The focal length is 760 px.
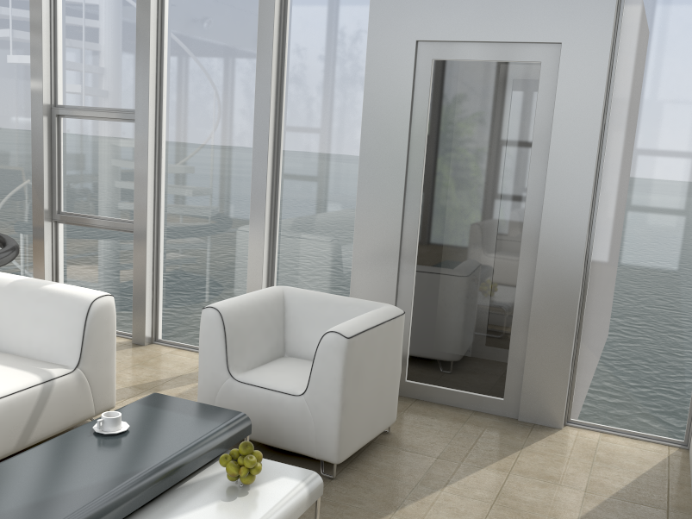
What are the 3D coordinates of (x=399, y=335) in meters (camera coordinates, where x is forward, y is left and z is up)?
(3.86, -0.27, -0.39)

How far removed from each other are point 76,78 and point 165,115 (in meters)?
0.80

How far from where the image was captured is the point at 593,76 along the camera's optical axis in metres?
4.02

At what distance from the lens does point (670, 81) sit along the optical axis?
398 centimetres

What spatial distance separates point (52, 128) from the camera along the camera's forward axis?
5555 millimetres

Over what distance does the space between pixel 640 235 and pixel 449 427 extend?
1.47 m

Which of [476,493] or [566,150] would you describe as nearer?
[476,493]

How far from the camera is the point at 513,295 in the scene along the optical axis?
4.35 metres

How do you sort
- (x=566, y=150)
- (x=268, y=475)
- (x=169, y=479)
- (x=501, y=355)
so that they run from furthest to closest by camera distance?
1. (x=501, y=355)
2. (x=566, y=150)
3. (x=268, y=475)
4. (x=169, y=479)

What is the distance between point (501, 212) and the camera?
432 cm

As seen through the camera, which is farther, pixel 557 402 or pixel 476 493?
pixel 557 402

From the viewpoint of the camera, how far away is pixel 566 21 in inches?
159

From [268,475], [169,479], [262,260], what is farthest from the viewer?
[262,260]

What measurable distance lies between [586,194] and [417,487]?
1.80m

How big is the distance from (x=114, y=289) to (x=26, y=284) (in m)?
1.69

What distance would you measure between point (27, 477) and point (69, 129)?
3.61m

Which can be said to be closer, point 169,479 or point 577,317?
point 169,479

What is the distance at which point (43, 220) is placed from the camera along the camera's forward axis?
5595mm

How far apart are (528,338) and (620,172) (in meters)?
1.03

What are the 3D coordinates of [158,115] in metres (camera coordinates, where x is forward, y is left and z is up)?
(5.21, 1.27, 0.98)

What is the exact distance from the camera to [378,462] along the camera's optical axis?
146 inches

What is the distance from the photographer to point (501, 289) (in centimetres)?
437

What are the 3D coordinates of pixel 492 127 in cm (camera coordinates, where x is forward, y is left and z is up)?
(428, -82, 74)
